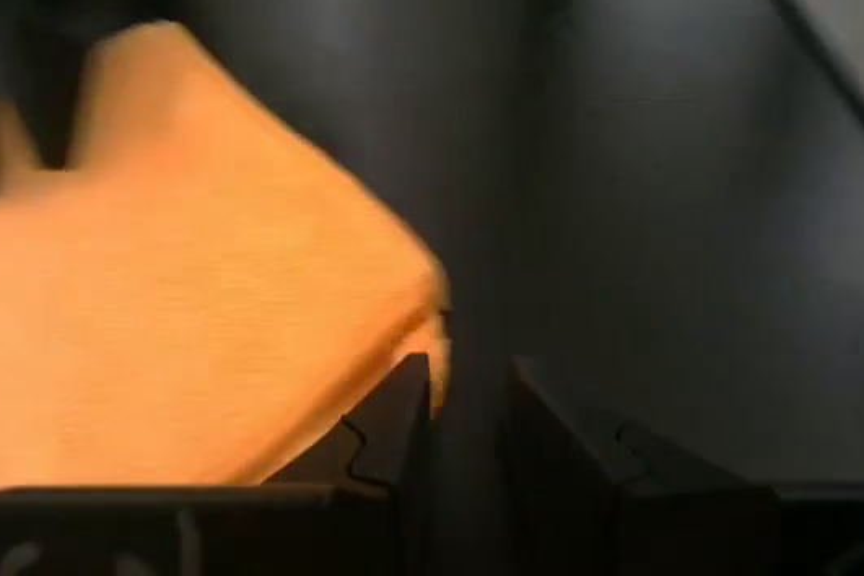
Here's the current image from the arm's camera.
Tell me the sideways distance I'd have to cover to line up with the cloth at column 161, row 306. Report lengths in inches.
Laterally, the cloth at column 161, row 306 lies away from the gripper tips by 3.0 in left.
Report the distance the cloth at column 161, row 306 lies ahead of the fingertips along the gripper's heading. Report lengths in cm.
Along where the gripper points, the separation between its tips and the cloth at column 161, row 306 is 2.6 cm.
